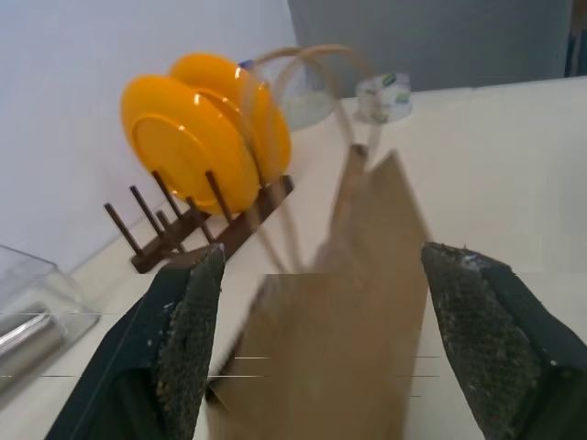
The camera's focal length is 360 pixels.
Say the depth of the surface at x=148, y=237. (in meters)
0.500
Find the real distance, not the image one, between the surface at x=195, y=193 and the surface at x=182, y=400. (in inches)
15.9
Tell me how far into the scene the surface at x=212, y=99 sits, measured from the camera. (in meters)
0.412
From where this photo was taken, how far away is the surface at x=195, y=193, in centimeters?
45.2
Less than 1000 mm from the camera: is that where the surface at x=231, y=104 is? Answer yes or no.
yes
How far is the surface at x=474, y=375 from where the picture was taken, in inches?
3.0
